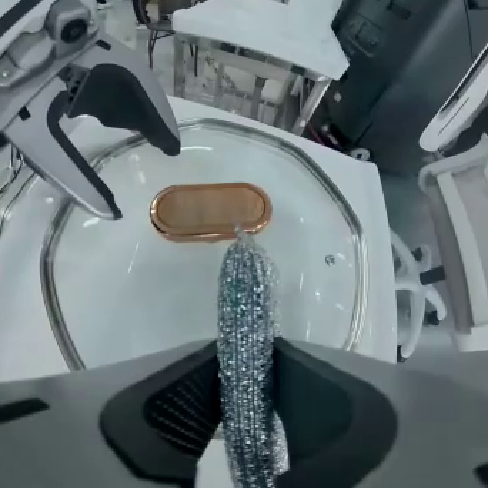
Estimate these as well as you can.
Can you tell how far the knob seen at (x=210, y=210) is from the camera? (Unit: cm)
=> Maybe 12.9 centimeters.
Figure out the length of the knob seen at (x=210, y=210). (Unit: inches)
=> Roughly 3.0 inches at its longest.
